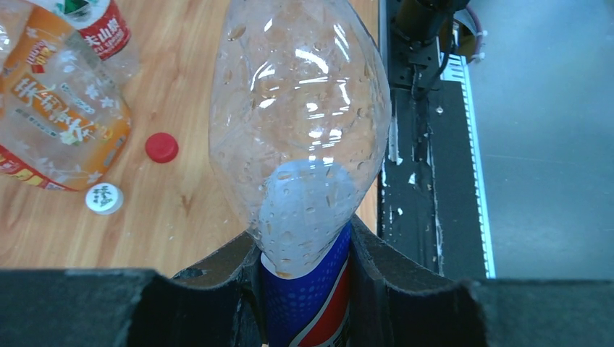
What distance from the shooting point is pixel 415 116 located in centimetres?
39.9

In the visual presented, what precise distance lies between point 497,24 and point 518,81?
10.5 centimetres

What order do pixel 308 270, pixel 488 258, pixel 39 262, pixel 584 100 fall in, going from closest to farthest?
pixel 308 270
pixel 39 262
pixel 488 258
pixel 584 100

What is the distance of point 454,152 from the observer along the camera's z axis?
387 mm

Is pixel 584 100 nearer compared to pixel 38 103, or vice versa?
pixel 38 103

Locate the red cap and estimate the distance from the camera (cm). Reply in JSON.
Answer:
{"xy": [161, 147], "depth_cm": 32.7}

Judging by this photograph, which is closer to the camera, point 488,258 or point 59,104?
point 59,104

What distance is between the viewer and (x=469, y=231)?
0.354m

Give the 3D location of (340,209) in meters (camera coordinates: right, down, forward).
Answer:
(0.007, 0.008, 0.077)

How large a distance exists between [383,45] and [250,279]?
42.6 cm

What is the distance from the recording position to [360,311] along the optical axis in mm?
83

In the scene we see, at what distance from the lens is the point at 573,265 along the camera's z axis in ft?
1.182

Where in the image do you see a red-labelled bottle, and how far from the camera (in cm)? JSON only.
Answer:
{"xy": [101, 25], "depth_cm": 28.3}

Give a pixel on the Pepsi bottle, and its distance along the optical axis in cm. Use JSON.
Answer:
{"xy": [300, 108], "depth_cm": 7.2}

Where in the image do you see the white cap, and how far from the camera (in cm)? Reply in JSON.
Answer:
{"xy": [104, 198], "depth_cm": 30.0}

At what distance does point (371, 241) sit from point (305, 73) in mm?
57

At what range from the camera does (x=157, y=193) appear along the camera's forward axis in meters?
0.320

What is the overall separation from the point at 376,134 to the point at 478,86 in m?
0.428

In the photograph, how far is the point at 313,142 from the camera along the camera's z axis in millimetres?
72

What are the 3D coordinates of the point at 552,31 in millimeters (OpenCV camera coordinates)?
(385, -233, 497)

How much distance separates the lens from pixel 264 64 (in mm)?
73
